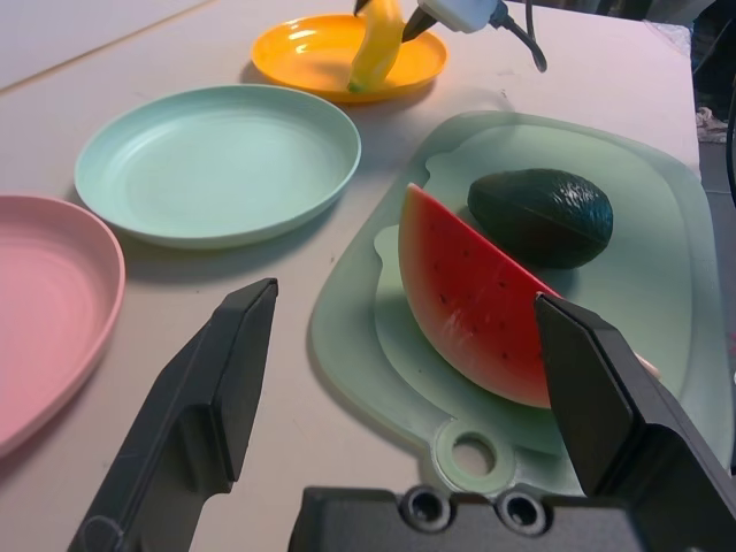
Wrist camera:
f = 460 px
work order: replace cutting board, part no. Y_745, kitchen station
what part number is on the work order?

part no. Y_745

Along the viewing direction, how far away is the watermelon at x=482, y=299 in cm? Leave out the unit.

19.4

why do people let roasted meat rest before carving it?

resting helps the meat hold on to more of its juices when it's cut.

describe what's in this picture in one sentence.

a robot gripper's dark jaws frame a light table with colorful plates and a green board holding a watermelon slice and an avocado, while another gripper holds a yellow item over an orange plate.

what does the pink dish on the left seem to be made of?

it looks like it's made of smooth plastic.

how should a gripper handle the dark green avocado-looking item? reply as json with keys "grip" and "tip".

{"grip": "close gently around the middle of its sides", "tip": "it's rounded and smooth, so check the hold before lifting"}

